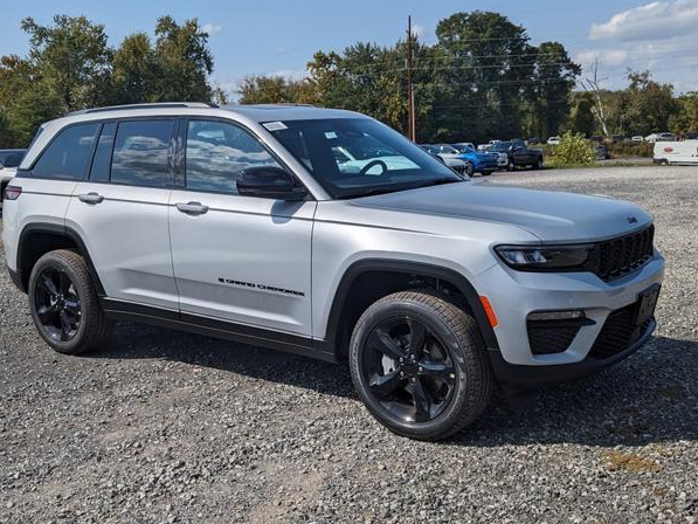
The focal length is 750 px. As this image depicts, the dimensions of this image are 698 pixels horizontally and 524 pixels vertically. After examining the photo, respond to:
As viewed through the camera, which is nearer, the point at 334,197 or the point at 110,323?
the point at 334,197

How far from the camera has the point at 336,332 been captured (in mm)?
4364

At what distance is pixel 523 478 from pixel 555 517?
0.38 metres

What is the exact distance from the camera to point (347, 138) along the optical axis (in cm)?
503

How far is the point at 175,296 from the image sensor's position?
5106 millimetres

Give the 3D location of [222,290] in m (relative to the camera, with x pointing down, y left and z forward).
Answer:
(0.18, 0.81, 4.81)

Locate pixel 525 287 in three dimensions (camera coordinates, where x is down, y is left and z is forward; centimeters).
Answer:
(12, -87, 371)

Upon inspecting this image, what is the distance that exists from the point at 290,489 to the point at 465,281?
1351mm

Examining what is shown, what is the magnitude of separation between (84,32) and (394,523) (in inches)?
2370

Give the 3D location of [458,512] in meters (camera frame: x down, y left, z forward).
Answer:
(1.11, -0.49, 3.34)

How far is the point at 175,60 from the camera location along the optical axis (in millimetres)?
66480

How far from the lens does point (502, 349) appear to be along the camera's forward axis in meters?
3.81

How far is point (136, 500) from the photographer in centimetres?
356

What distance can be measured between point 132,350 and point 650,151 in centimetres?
6527

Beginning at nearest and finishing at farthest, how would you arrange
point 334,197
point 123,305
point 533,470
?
point 533,470 < point 334,197 < point 123,305

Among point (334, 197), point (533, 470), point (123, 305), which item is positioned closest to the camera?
point (533, 470)

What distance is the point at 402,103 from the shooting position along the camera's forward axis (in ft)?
232

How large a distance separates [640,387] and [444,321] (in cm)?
170

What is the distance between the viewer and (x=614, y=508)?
333 centimetres

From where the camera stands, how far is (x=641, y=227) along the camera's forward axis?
14.2ft

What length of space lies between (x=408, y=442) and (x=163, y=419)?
5.02 ft

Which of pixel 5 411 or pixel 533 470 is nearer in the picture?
pixel 533 470

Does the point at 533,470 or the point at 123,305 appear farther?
the point at 123,305
